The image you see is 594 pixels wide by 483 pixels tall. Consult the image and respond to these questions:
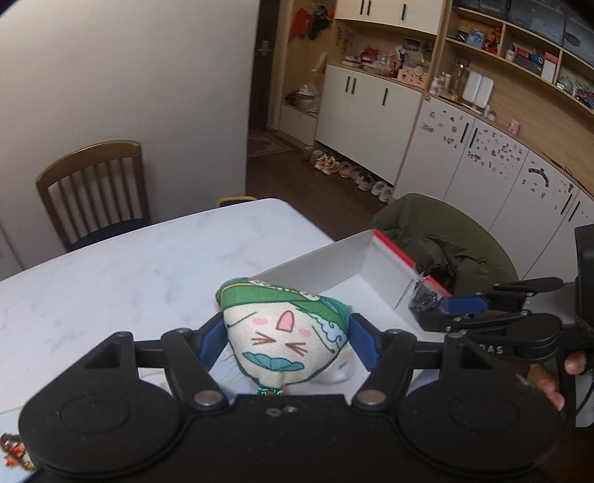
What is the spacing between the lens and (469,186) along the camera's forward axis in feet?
5.02

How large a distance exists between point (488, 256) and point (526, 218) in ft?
3.74

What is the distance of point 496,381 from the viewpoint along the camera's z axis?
2.18 inches

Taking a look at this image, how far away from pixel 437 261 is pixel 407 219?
0.503 ft

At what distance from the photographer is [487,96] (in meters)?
1.35

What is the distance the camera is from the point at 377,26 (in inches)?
64.17

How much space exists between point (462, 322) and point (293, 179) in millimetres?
2235

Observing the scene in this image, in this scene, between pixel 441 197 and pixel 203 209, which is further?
pixel 441 197

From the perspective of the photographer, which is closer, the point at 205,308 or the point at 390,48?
the point at 205,308

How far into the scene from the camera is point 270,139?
2.90 meters

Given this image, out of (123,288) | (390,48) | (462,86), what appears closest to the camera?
(123,288)

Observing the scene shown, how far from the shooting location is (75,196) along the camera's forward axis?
82.4cm

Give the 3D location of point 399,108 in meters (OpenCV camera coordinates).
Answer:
(0.791, -1.066, 1.734)

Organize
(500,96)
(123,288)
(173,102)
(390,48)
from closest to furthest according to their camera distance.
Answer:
(123,288) < (173,102) < (500,96) < (390,48)

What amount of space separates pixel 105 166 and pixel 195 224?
0.67 metres

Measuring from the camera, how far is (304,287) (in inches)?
16.85

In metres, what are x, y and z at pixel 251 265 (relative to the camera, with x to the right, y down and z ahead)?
(-0.072, 0.023, 0.499)

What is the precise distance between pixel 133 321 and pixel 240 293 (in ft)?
1.10

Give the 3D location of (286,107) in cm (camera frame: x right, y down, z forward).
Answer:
(-6.4, -160.1, 275.2)

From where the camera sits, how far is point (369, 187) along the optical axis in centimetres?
227.0

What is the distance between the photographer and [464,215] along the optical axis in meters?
0.68

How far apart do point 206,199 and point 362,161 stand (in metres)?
1.44

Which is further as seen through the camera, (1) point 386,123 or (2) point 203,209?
(1) point 386,123
